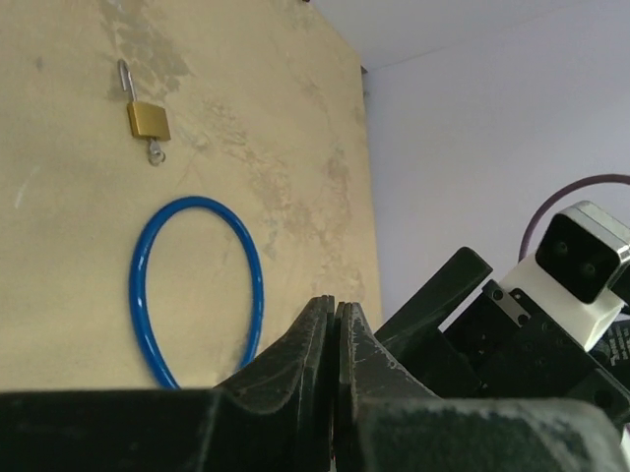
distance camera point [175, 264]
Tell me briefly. Estimated at 16.7 in.
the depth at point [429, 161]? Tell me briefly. Somewhere near 34.3 in.
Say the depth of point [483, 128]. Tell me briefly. Approximately 32.2 in.
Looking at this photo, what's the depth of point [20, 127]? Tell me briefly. Looks like 12.8 in.
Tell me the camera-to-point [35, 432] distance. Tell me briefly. Around 1.3 in.
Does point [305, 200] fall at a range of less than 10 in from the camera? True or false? False.
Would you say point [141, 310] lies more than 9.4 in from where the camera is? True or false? True.
